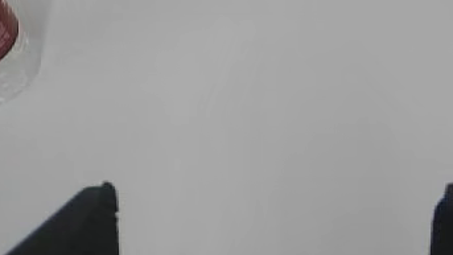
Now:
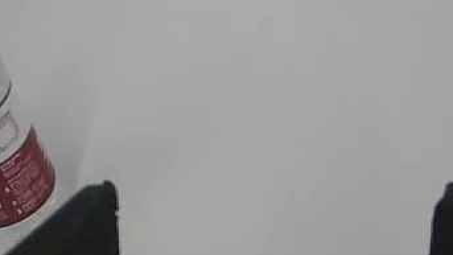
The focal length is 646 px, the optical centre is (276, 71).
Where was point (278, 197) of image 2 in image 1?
[262, 50]
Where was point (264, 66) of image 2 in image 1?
out of view
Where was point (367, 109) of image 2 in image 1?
out of view
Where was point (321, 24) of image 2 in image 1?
out of view
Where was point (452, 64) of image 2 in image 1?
out of view
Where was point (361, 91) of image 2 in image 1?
out of view
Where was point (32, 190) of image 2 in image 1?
out of view
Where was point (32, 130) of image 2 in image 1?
out of view
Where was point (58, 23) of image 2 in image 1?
out of view
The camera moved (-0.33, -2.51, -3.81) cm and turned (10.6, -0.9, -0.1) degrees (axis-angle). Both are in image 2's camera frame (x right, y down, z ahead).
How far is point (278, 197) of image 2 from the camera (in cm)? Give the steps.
Same point in image 1: (262, 50)
Lens distortion: small
Corrected for the turn = (262, 50) rotated by (-10.6, 0.9, 0.1) degrees = (272, 170)
Shift in y = 170 − 197 = -27 px
Pixels from centre = 170 − 71 = 99 px
Depth = (focal length × move down − pixels from centre × move ahead) ÷ shift = (646 × (-2.51) − 99 × (-3.81)) ÷ (-27) = (-1621.46 − (-377.19)) ÷ (-27) = -1244.27 ÷ (-27) = 46.1 cm
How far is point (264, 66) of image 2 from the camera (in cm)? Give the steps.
Same point in image 1: out of view, so can't triangulate
Estimated depth ≈ 57.5 cm
